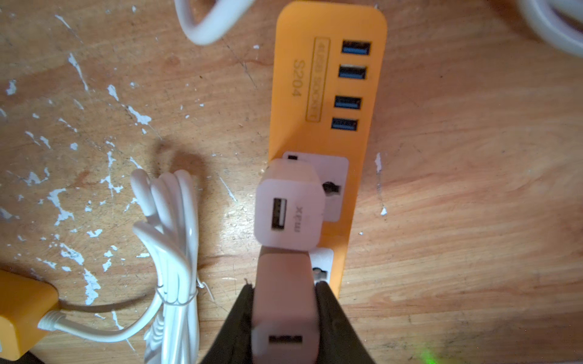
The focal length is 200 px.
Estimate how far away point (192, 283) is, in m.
0.15
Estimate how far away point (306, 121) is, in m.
0.10
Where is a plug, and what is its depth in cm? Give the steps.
Location: (290, 197)
Endpoints: (255, 200), (324, 208)
Apparent size = √((324 − 255)² + (208 − 200)²) = 69 px
Physical size ≈ 2.7 cm
Depth = focal length × physical size / apparent size = 200 × 2.7 / 69 = 7.8 cm
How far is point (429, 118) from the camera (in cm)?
12.5
